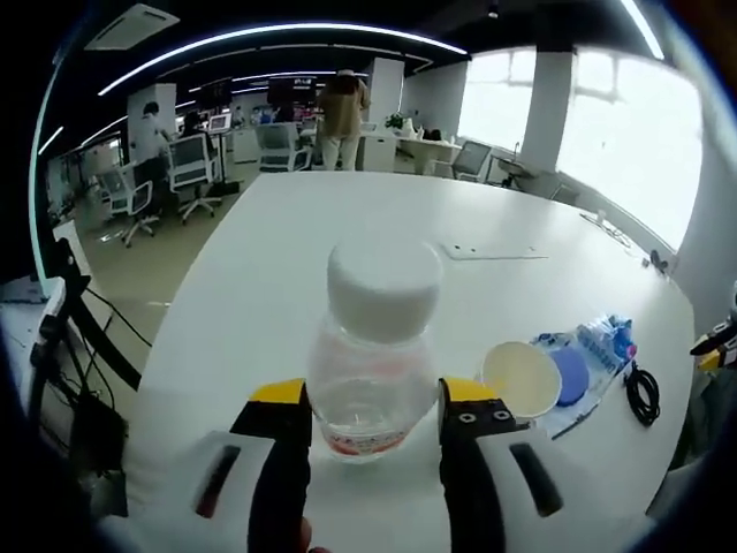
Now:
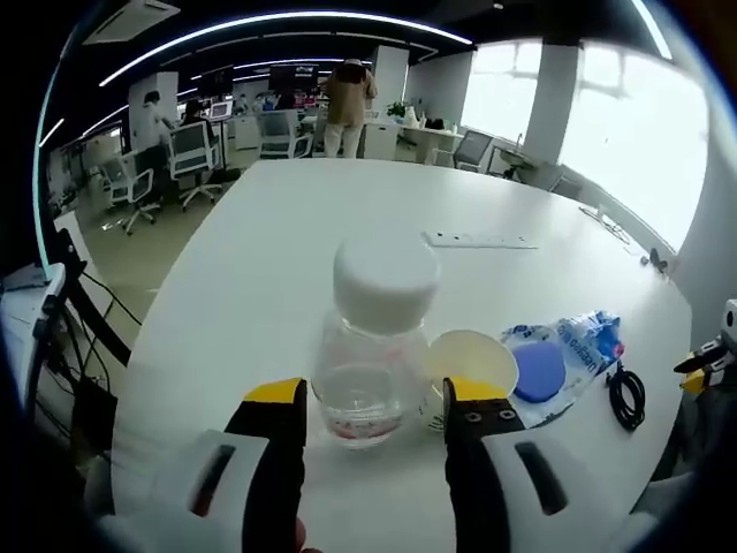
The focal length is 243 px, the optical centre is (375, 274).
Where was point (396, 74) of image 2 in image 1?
[392, 86]
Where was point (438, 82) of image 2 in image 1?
[434, 93]
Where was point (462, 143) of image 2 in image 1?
[460, 154]
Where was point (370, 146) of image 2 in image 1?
[369, 159]
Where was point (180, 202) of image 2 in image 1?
[179, 215]
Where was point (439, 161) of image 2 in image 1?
[437, 172]
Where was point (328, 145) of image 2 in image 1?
[326, 158]
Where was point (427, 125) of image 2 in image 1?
[425, 136]
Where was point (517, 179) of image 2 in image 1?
[516, 187]
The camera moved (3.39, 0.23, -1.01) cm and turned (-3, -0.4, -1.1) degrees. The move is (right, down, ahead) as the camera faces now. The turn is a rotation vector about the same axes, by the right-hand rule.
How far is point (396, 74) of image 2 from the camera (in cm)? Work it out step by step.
Same point in image 1: (392, 86)
Lens distortion: too large to triangulate
Estimated depth ≈ 415.3 cm
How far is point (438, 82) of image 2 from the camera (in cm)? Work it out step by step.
Same point in image 1: (434, 93)
Lens distortion: too large to triangulate
Estimated depth ≈ 404.1 cm
